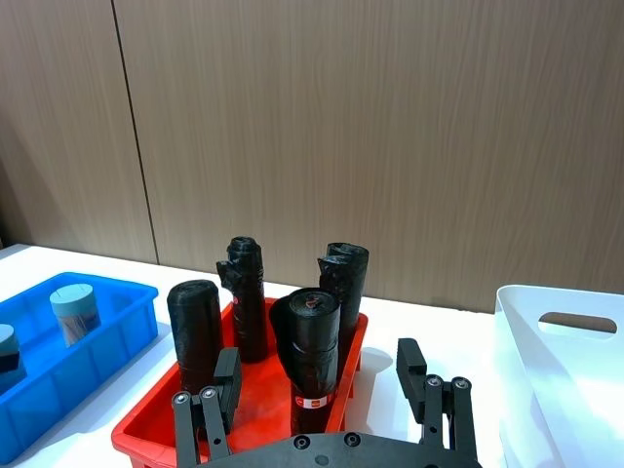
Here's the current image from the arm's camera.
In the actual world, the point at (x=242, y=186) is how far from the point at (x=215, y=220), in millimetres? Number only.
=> 88
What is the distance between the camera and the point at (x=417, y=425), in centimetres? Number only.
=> 40.2
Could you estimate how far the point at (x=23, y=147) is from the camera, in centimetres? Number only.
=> 76.3
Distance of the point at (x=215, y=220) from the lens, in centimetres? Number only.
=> 68.9
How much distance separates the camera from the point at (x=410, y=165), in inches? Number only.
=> 21.7
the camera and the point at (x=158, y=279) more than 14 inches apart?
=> Yep.
